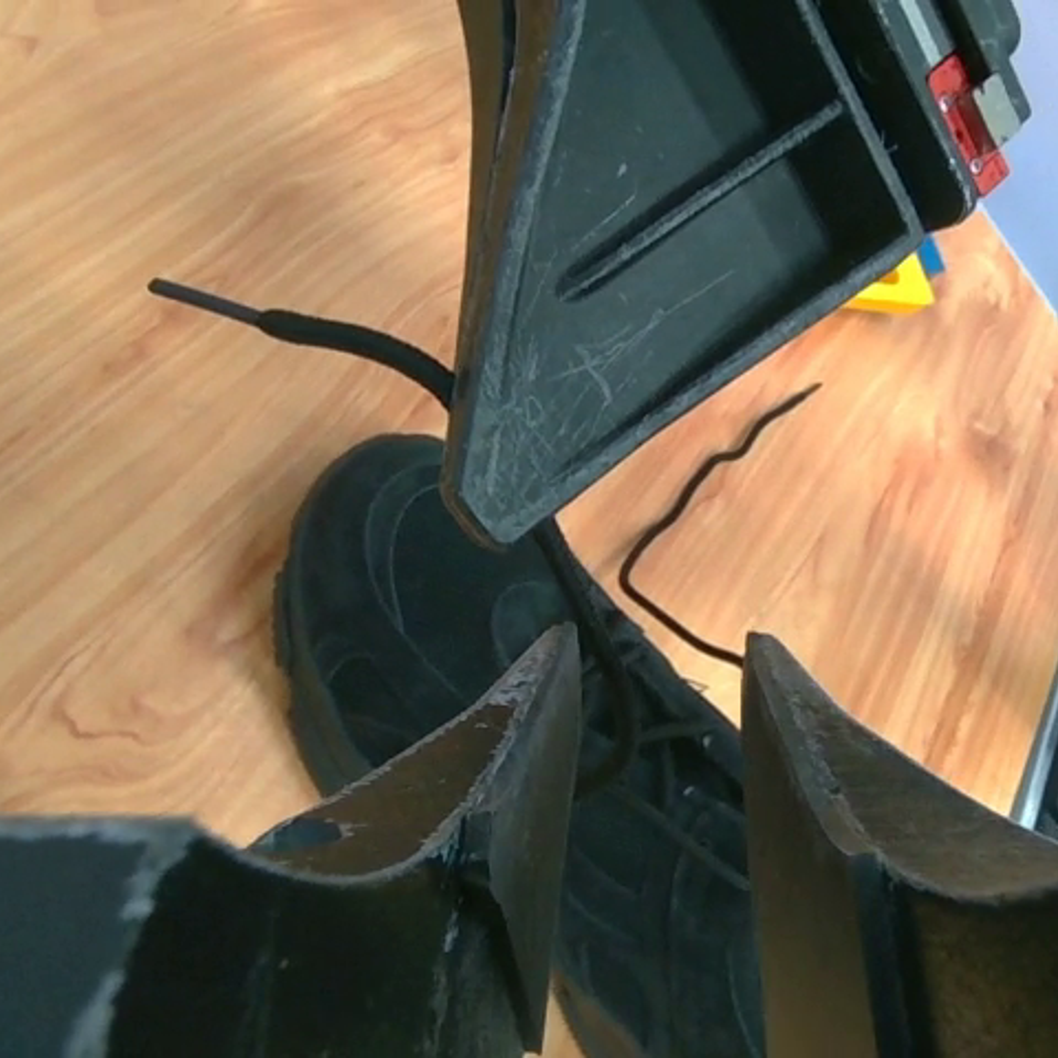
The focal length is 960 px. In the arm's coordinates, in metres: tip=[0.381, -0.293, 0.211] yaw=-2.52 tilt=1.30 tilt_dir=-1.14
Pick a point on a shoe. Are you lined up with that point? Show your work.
Shoe: pixel (415, 611)
Spot straight below the gripper: (329, 757)
Error right in the picture ≈ 0.008 m
Error up in the picture ≈ 0.039 m
Picture right, in the arm's axes = (cos(yaw), sin(yaw)) = (cos(-2.52), sin(-2.52)) = (-0.813, -0.582)
Picture up, in the arm's axes = (-sin(yaw), cos(yaw)) = (0.582, -0.813)
Move = error right * picture right + error up * picture up = 0.008 * (-0.813, -0.582) + 0.039 * (0.582, -0.813) = (0.016, -0.036) m
New position = tip + move = (0.381, -0.293) + (0.016, -0.036) = (0.397, -0.329) m
Distance to move = sqrt(0.016^2 + (-0.036)^2) = 0.039 m
Lined up (within 0.02 m)? 0.039 >= 0.02, so no
